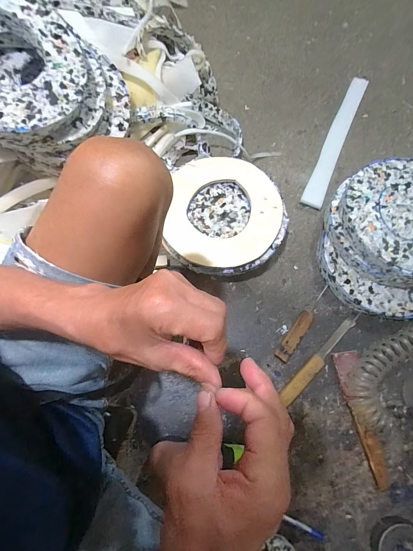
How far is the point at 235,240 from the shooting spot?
2.092ft

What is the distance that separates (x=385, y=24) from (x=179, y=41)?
812mm

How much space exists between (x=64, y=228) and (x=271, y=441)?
0.247 metres

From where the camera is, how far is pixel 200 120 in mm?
829

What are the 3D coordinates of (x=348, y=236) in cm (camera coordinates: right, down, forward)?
(33.7, -9.3, 64.4)

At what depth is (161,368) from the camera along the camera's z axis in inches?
8.08

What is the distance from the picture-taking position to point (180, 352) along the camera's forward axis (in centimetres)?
20.4

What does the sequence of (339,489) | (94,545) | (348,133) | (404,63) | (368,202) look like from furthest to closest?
(404,63) > (348,133) > (368,202) > (339,489) > (94,545)

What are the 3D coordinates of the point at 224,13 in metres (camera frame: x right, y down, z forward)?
(0.066, -0.975, 1.010)

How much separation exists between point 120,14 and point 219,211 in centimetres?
70.3

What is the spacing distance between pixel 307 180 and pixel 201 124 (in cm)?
36.3

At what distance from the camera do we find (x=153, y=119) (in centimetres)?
75.3

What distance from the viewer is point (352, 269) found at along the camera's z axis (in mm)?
666

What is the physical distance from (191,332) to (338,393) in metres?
0.586

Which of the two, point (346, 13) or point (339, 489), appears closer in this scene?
point (339, 489)

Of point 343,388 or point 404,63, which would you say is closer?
point 343,388

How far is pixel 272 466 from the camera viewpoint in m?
0.164

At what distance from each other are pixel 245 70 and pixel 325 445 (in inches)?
45.79

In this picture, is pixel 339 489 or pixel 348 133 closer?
pixel 339 489

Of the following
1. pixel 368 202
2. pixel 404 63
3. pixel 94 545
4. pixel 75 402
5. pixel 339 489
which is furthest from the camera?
pixel 404 63

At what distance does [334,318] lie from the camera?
2.199 ft

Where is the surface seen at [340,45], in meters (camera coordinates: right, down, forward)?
(0.501, -0.859, 1.015)

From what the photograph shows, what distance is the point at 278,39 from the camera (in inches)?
40.09
